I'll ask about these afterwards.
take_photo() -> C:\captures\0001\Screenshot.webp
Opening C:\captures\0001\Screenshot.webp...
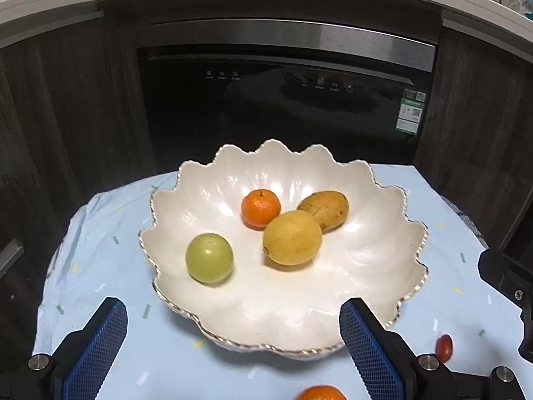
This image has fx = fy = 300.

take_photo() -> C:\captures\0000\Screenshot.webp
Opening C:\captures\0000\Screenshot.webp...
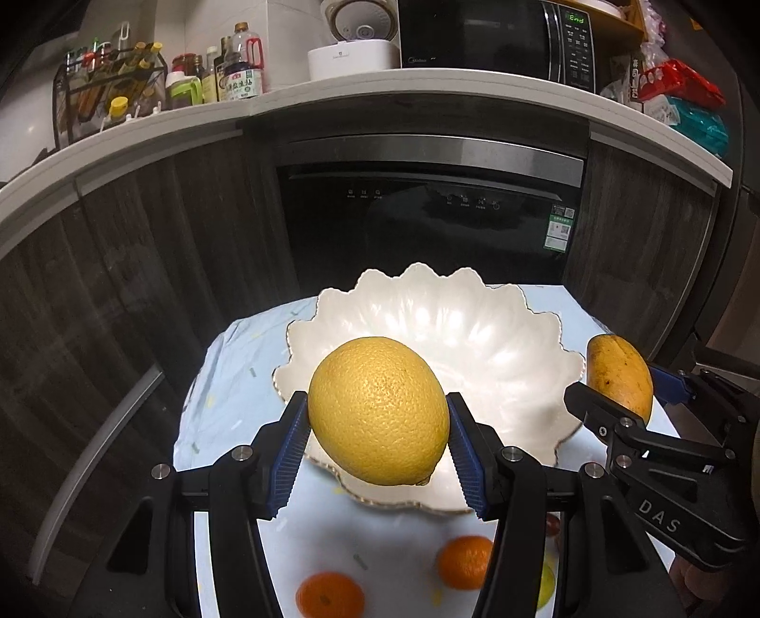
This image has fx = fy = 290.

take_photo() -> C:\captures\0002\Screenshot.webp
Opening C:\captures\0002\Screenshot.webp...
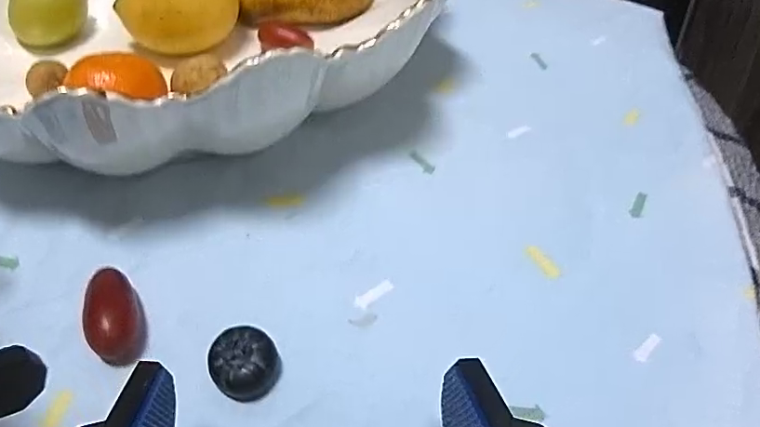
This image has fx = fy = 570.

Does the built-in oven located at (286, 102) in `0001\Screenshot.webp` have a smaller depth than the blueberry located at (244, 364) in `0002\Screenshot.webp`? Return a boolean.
false

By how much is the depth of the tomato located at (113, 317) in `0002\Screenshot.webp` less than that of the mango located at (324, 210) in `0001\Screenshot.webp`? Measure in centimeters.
16.3 centimeters

